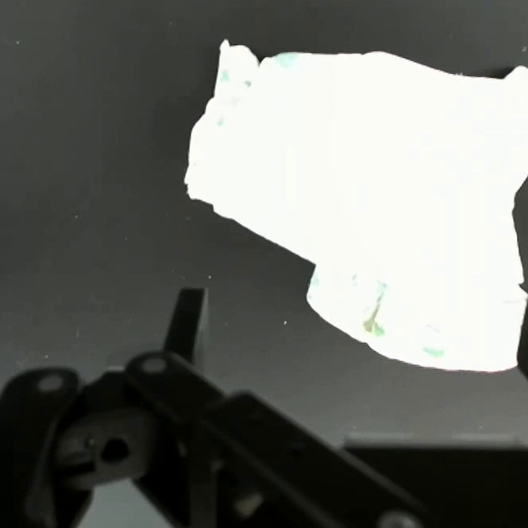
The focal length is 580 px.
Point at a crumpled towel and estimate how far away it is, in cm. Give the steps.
Position in the image: (397, 170)
Endpoints: (190, 144), (514, 225)
Size in the image = sqrt((514 - 190)**2 + (225 - 144)**2) = 334 px
Physical size ~ 17.4 cm
Depth = focal length * physical size / size in the image = 580 * 17.4 / 334 = 30.2 cm
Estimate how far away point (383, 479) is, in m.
0.08
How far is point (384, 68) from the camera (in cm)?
27.7
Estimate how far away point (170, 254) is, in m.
0.33
